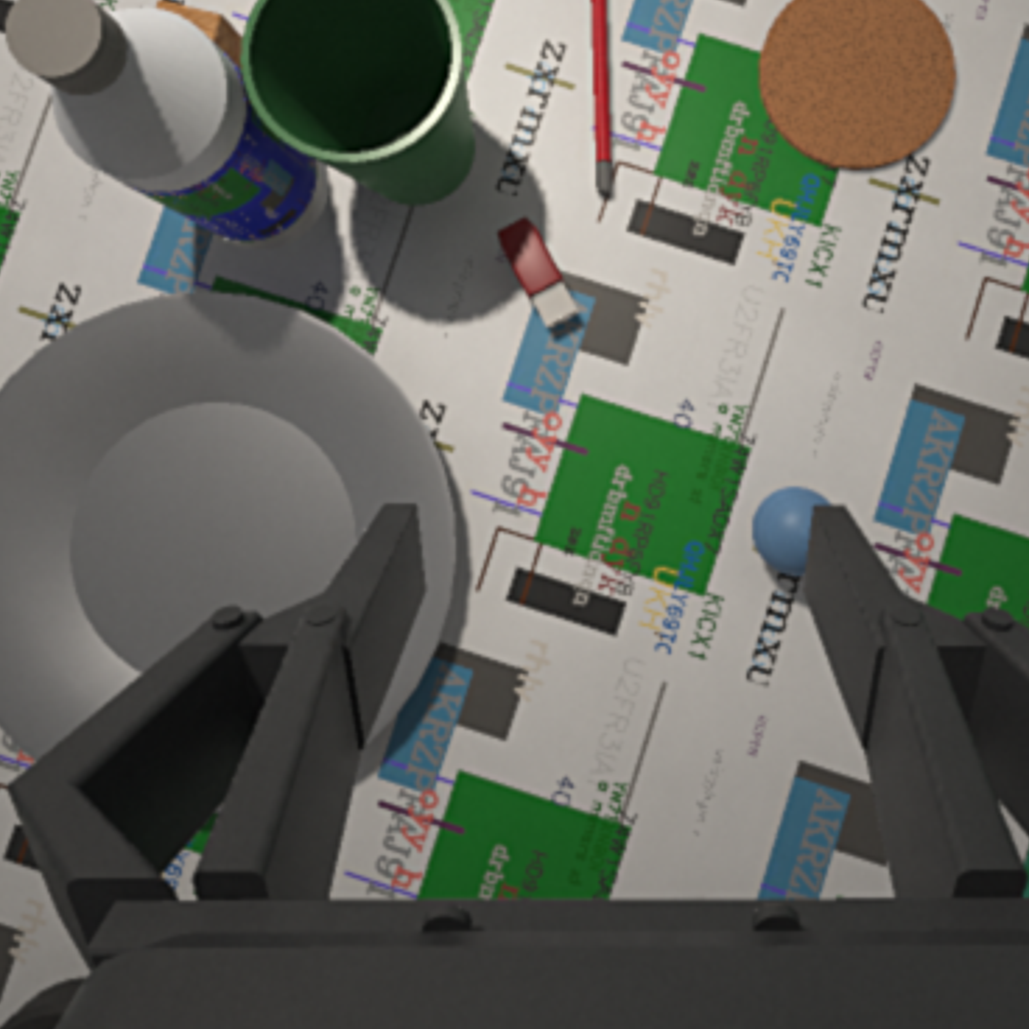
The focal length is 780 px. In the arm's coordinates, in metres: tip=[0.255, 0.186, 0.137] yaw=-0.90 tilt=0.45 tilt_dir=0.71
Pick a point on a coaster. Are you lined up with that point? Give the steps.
Coaster: at (857, 74)
Spot straight below the gripper: (622, 497)
Gap right in the image: about 0.113 m
Gap up in the image: about 0.207 m
Image right, in the arm's axes = (cos(yaw), sin(yaw)) = (cos(-0.90), sin(-0.90)) = (0.622, -0.783)
Image up, in the arm's axes = (-sin(yaw), cos(yaw)) = (0.783, 0.622)
Move = gap right * image right + gap up * image up = 0.113 * (0.622, -0.783) + 0.207 * (0.783, 0.622) = (0.232, 0.040) m
Target = tip + move = (0.255, 0.186) + (0.232, 0.040) = (0.487, 0.226) m
Distance to move = sqrt(0.232^2 + 0.040^2) = 0.235 m
Lined up (within 0.02 m)? 0.235 >= 0.02, so no
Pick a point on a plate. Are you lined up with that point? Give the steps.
Plate: at (171, 499)
Spot straight below the gripper: (622, 497)
Gap right in the image: about -0.214 m
Gap up in the image: about -0.003 m
Image right, in the arm's axes = (cos(yaw), sin(yaw)) = (cos(-0.90), sin(-0.90)) = (0.622, -0.783)
Image up, in the arm's axes = (-sin(yaw), cos(yaw)) = (0.783, 0.622)
Move = gap right * image right + gap up * image up = -0.214 * (0.622, -0.783) + (-0.003) * (0.783, 0.622) = (-0.135, 0.166) m
Target = tip + move = (0.255, 0.186) + (-0.135, 0.166) = (0.120, 0.352) m
Distance to move = sqrt((-0.135)^2 + 0.166^2) = 0.214 m
Lined up (within 0.02 m)? 0.214 >= 0.02, so no
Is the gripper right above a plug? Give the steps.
Plug: at (538, 272)
Spot straight below the gripper: (622, 497)
Gap right in the image: about -0.040 m
Gap up in the image: about 0.106 m
Image right, in the arm's axes = (cos(yaw), sin(yaw)) = (cos(-0.90), sin(-0.90)) = (0.622, -0.783)
Image up, in the arm's axes = (-sin(yaw), cos(yaw)) = (0.783, 0.622)
Move = gap right * image right + gap up * image up = -0.040 * (0.622, -0.783) + 0.106 * (0.783, 0.622) = (0.058, 0.097) m
Target = tip + move = (0.255, 0.186) + (0.058, 0.097) = (0.313, 0.283) m
Distance to move = sqrt(0.058^2 + 0.097^2) = 0.113 m
Lined up (within 0.02 m)? 0.113 >= 0.02, so no
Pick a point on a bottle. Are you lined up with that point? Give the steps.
Bottle: at (166, 116)
Spot straight below the gripper: (622, 497)
Gap right in the image: about -0.158 m
Gap up in the image: about 0.137 m
Image right, in the arm's axes = (cos(yaw), sin(yaw)) = (cos(-0.90), sin(-0.90)) = (0.622, -0.783)
Image up, in the arm's axes = (-sin(yaw), cos(yaw)) = (0.783, 0.622)
Move = gap right * image right + gap up * image up = -0.158 * (0.622, -0.783) + 0.137 * (0.783, 0.622) = (0.009, 0.209) m
Target = tip + move = (0.255, 0.186) + (0.009, 0.209) = (0.264, 0.395) m
Distance to move = sqrt(0.009^2 + 0.209^2) = 0.209 m
Lined up (within 0.02 m)? 0.209 >= 0.02, so no
